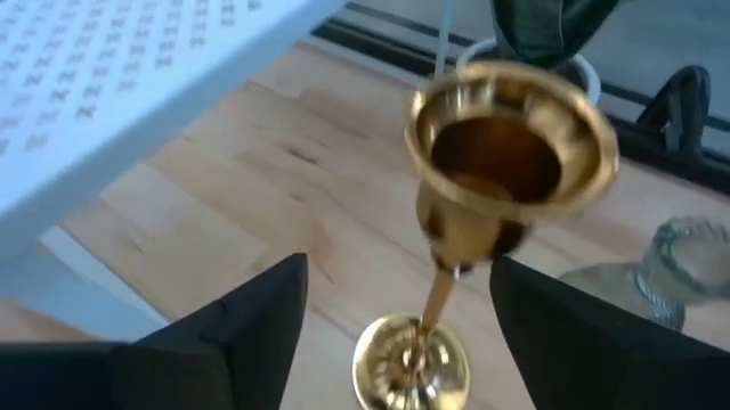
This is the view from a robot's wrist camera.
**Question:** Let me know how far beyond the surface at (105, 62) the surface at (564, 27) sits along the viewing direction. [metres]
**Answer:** 0.058 meters.

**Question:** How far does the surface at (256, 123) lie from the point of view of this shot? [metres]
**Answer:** 0.342 meters.

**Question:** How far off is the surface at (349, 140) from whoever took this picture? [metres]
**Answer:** 0.326 meters.

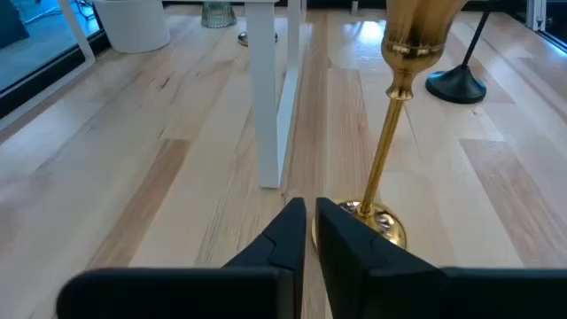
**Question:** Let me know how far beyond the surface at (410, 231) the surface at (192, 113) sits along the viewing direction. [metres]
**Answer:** 0.112 meters.

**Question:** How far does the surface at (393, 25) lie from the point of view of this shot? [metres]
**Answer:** 0.110 meters.

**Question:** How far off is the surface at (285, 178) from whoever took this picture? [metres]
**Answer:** 0.252 meters.

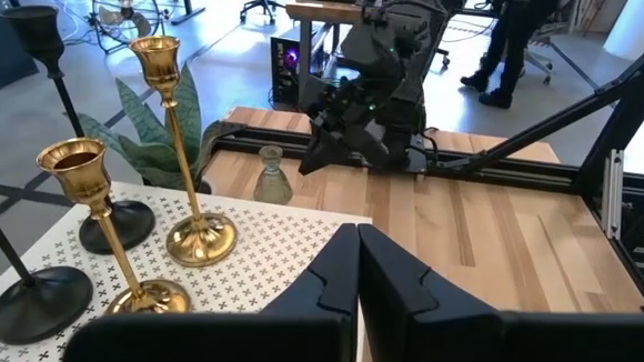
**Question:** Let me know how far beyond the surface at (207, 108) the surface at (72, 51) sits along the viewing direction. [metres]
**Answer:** 0.836 meters.

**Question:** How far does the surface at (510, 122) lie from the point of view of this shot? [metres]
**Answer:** 2.689 meters.

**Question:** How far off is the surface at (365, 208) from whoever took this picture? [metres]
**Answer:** 0.639 meters.

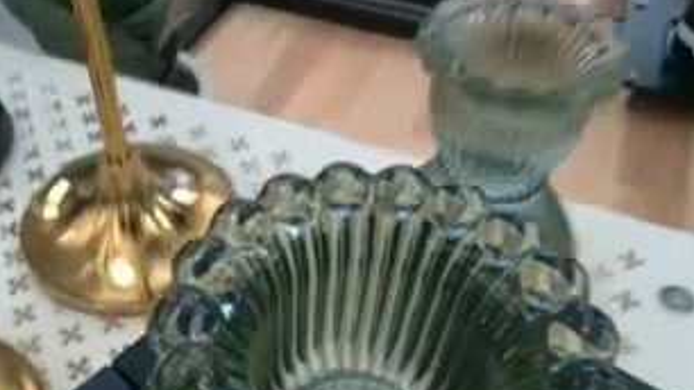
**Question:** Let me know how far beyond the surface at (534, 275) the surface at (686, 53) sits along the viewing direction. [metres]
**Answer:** 0.462 meters.

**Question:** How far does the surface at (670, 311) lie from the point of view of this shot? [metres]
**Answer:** 0.217 meters.

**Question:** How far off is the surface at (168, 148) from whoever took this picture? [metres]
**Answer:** 0.231 meters.

